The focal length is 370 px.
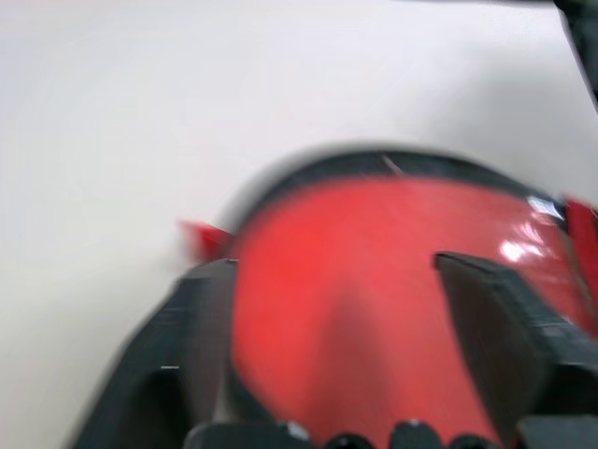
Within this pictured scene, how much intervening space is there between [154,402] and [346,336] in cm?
7.9

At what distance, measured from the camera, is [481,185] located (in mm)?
192

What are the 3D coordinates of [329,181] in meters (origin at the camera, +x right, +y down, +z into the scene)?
(0.016, -0.023, 0.191)

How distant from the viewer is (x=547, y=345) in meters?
0.06

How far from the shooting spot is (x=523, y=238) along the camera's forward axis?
174 millimetres

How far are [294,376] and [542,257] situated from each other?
0.13 metres

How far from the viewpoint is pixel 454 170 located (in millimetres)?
200

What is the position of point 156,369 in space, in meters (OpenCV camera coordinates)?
(-0.024, 0.024, 0.061)

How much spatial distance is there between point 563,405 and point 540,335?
0.01 metres

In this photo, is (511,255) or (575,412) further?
(511,255)

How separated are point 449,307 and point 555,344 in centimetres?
3.9

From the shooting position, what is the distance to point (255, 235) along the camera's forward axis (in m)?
0.17

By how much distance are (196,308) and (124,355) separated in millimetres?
15

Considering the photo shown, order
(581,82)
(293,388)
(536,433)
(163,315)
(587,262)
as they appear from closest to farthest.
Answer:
(536,433), (163,315), (293,388), (587,262), (581,82)

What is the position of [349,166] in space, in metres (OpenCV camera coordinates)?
(0.028, -0.033, 0.202)

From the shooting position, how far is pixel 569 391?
60mm

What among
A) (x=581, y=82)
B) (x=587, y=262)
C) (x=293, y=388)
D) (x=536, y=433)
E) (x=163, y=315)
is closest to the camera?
(x=536, y=433)

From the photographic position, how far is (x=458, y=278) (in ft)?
0.30

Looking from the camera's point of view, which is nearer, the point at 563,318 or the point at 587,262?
the point at 563,318

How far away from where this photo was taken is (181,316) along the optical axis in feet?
0.23

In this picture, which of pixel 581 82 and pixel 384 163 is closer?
pixel 384 163

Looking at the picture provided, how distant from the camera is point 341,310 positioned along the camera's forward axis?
137 millimetres
